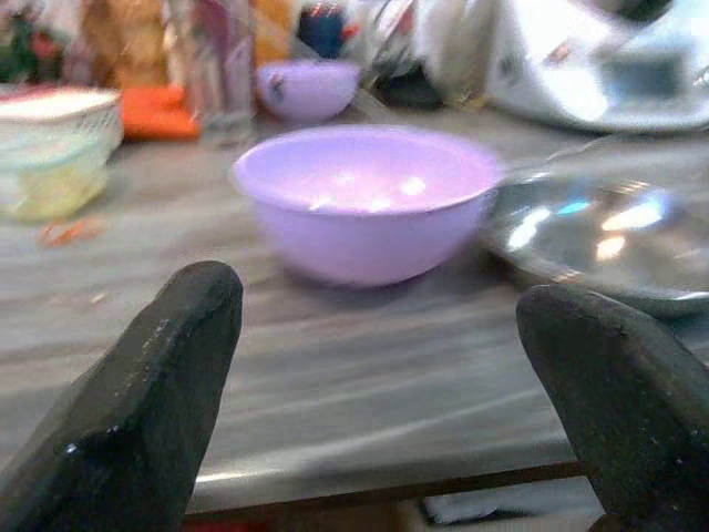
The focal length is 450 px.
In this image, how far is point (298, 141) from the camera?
29.1 cm

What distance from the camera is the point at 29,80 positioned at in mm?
552

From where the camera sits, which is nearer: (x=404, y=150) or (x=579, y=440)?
(x=579, y=440)

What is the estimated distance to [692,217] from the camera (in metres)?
0.28

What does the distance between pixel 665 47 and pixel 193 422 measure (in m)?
0.68

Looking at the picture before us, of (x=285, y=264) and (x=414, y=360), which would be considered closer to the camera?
(x=414, y=360)

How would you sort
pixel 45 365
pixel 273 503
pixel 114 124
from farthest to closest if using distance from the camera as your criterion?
pixel 114 124 > pixel 45 365 > pixel 273 503

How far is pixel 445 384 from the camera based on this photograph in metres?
0.19

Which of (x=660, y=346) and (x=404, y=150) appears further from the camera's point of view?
(x=404, y=150)

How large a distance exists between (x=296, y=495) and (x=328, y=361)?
58mm

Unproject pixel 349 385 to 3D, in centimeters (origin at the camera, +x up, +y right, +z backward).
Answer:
(-5.1, -0.4, -19.2)

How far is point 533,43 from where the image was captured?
21.13 inches

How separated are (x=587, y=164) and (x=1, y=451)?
0.49 meters

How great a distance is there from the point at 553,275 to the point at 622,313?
146 millimetres

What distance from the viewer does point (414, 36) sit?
679mm

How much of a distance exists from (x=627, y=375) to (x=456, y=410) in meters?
0.12

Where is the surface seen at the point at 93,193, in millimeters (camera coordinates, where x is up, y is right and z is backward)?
(56, -208, -350)

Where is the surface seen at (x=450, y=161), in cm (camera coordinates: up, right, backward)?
(6.3, 5.5, -27.5)

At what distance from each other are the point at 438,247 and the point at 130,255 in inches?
7.71

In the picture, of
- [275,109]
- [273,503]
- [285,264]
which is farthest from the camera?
[275,109]

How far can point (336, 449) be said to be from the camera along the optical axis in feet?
0.54

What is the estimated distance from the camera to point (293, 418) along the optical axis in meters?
0.18

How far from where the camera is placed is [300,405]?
18.2 cm
